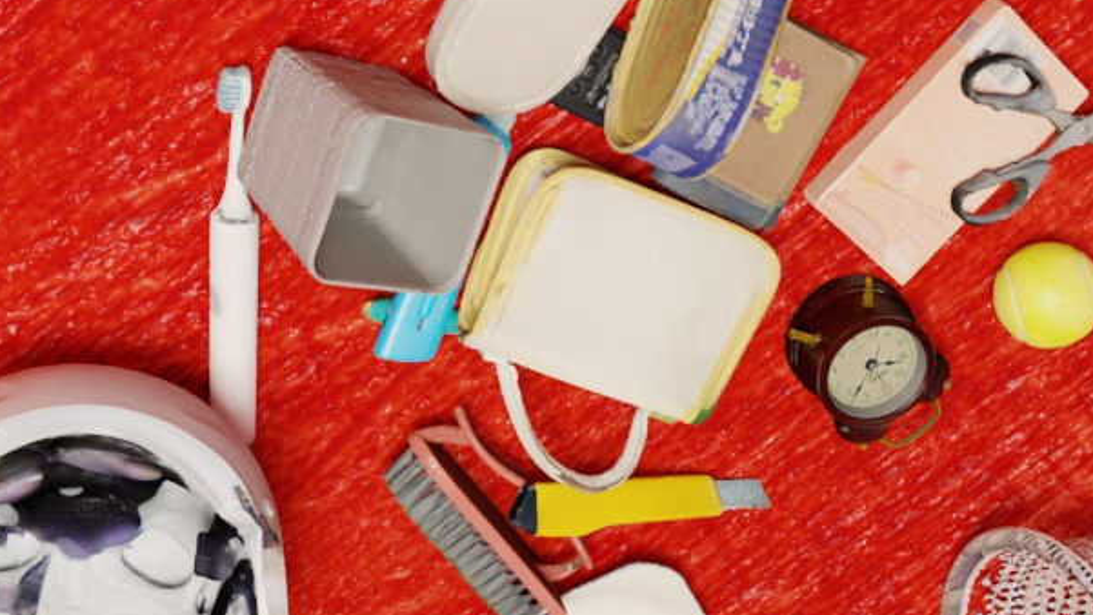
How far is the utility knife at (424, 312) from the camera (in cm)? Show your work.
Edges: (514, 117), (379, 358)
True size across the line of sight: about 15.3 cm
Apparent size = sqrt((514 - 379)^2 + (358 - 117)^2) = 276 px
Focal length: about 1670 px
Depth = focal length * true size / apparent size = 1670 * 15.3 / 276 = 92.6 cm
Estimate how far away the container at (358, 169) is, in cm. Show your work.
Edges: (247, 130), (486, 215)
True size across the line of sight: about 13.0 cm
Apparent size = sqrt((486 - 247)^2 + (215 - 130)^2) = 254 px
Depth = focal length * true size / apparent size = 1670 * 13.0 / 254 = 85.5 cm
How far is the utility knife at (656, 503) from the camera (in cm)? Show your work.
Edges: (510, 512), (768, 498)
True size across the line of sight: about 15.8 cm
Apparent size = sqrt((768 - 510)^2 + (512 - 498)^2) = 258 px
Depth = focal length * true size / apparent size = 1670 * 15.8 / 258 = 102.3 cm
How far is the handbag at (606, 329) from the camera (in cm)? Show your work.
Edges: (664, 194), (547, 475)
True size across the line of sight: about 17.3 cm
Apparent size = sqrt((664 - 547)^2 + (475 - 194)^2) = 304 px
Depth = focal length * true size / apparent size = 1670 * 17.3 / 304 = 95.0 cm
